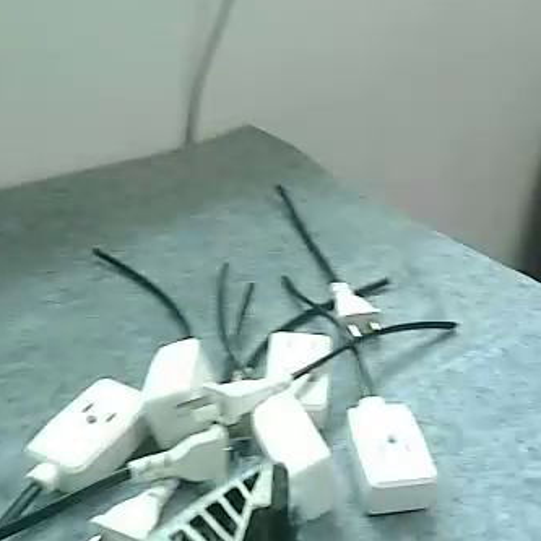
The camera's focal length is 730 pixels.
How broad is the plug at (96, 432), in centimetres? 3.4 centimetres.
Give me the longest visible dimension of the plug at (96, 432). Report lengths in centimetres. 5.5 centimetres.
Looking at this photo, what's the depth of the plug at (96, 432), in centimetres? 30.2 centimetres.
